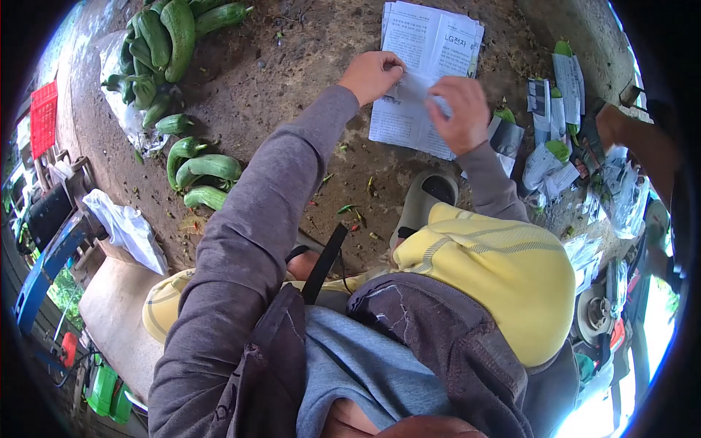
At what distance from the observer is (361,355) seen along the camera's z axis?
16.5 centimetres

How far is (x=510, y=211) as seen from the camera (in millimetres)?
262

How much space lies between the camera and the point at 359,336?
0.17m

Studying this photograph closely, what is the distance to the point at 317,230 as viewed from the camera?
1.892 feet

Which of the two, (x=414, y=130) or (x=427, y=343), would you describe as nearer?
(x=427, y=343)

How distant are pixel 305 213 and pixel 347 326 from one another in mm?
394

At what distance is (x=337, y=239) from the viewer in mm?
397

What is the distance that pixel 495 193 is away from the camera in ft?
0.87

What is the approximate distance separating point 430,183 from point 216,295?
1.332 feet

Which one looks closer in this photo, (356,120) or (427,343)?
(427,343)

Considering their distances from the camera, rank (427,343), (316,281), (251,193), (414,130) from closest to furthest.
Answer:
(427,343) < (251,193) < (316,281) < (414,130)

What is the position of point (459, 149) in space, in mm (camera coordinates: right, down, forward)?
(158, -99, 276)

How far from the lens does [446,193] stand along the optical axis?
0.43m

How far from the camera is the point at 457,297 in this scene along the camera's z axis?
0.386 ft

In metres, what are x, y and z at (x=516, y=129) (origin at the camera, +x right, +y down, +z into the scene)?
(0.314, -0.169, 0.304)

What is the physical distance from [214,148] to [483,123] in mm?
550

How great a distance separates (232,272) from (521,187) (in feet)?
1.87

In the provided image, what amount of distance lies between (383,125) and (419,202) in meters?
0.17

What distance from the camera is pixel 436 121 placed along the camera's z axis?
27.7cm

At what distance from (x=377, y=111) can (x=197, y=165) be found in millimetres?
422

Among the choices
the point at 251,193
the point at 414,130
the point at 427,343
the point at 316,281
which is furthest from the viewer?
the point at 414,130

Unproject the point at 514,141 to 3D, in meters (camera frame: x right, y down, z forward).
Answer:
(0.317, -0.149, 0.319)
